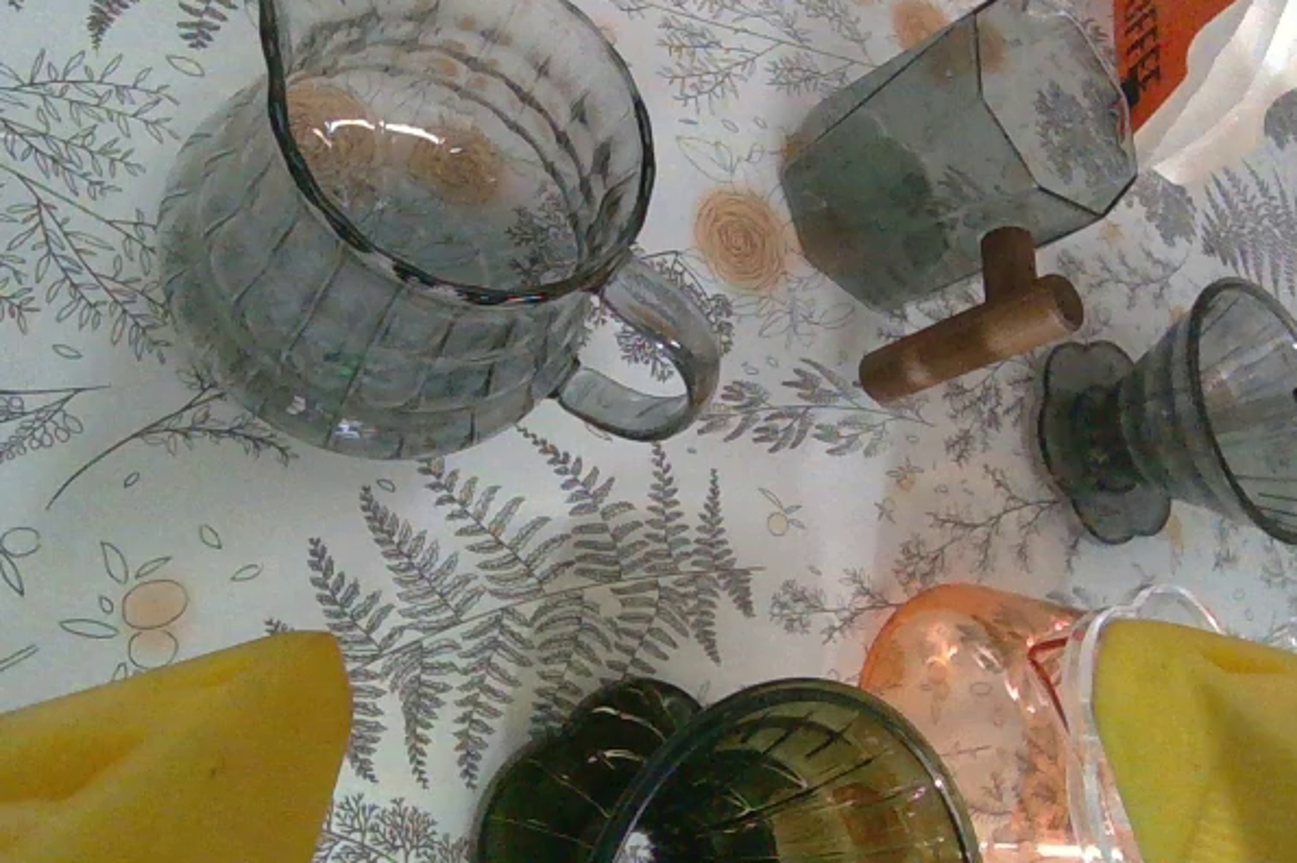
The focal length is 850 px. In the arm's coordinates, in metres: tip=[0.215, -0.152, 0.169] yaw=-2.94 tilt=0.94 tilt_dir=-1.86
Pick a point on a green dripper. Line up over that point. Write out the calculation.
Green dripper: pixel (742, 789)
Going straight down, the gripper lands at: (395, 659)
Error right in the picture ≈ 0.083 m
Error up in the picture ≈ -0.032 m
Picture right, in the arm's axes = (cos(yaw), sin(yaw)) = (cos(-2.94), sin(-2.94)) = (-0.980, -0.200)
Picture up, in the arm's axes = (-sin(yaw), cos(yaw)) = (0.200, -0.980)
Move = error right × picture right + error up × picture up = 0.083 × (-0.980, -0.200) + (-0.032) × (0.200, -0.980) = (-0.088, 0.015) m
New position = tip + move = (0.215, -0.152) + (-0.088, 0.015) = (0.127, -0.137) m
Distance to move = √((-0.088)² + 0.015²) = 0.089 m
Already lined up (within 0.02 m)? 0.089 ≥ 0.02, so no
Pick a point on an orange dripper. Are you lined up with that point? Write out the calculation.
Orange dripper: pixel (971, 670)
Going straight down, the gripper lands at: (395, 659)
Error right in the picture ≈ 0.209 m
Error up in the picture ≈ -0.006 m
Picture right, in the arm's axes = (cos(yaw), sin(yaw)) = (cos(-2.94), sin(-2.94)) = (-0.980, -0.200)
Picture up, in the arm's axes = (-sin(yaw), cos(yaw)) = (0.200, -0.980)
Move = error right × picture right + error up × picture up = 0.209 × (-0.980, -0.200) + (-0.006) × (0.200, -0.980) = (-0.206, -0.036) m
New position = tip + move = (0.215, -0.152) + (-0.206, -0.036) = (0.009, -0.188) m
Distance to move = √((-0.206)² + (-0.036)²) = 0.209 m
Lined up (within 0.02 m)? 0.209 ≥ 0.02, so no
